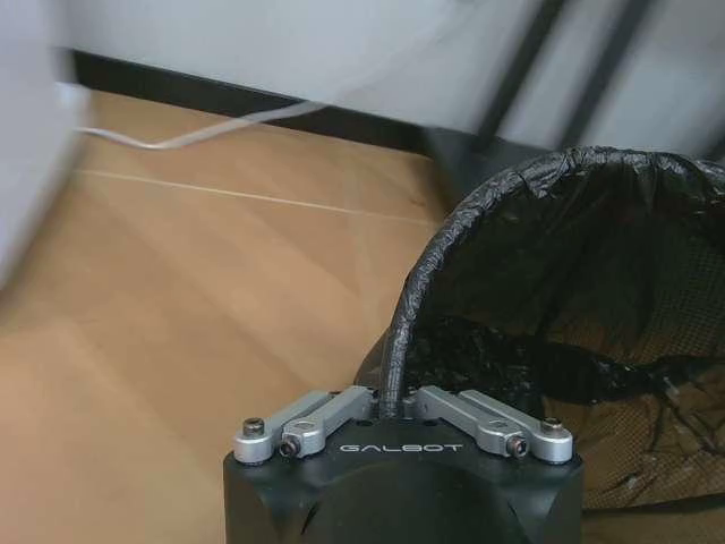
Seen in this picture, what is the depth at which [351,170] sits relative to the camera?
2.697 ft

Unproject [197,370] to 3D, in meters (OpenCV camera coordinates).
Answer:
(-0.172, 0.095, 0.460)

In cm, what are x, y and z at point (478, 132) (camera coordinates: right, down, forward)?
(20.2, -25.6, 78.4)

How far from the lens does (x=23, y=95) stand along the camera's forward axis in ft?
1.36

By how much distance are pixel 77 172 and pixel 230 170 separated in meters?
0.21

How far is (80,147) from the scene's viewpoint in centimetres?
63.9

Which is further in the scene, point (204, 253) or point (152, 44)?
point (152, 44)

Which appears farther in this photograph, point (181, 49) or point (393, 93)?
point (393, 93)

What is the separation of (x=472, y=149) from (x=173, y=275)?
0.55 m

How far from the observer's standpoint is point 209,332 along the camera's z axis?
1.627ft

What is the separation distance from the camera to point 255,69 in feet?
2.53

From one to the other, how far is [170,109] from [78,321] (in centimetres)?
47.0

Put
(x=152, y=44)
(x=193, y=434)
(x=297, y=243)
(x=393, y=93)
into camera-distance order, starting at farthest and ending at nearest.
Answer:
(x=393, y=93), (x=152, y=44), (x=297, y=243), (x=193, y=434)

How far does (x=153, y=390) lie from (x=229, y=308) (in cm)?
12.9

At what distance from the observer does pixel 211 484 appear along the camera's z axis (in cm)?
38.9

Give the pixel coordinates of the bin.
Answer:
[590,272]

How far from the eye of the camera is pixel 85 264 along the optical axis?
50.6 cm

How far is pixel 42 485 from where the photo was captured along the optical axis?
1.148ft
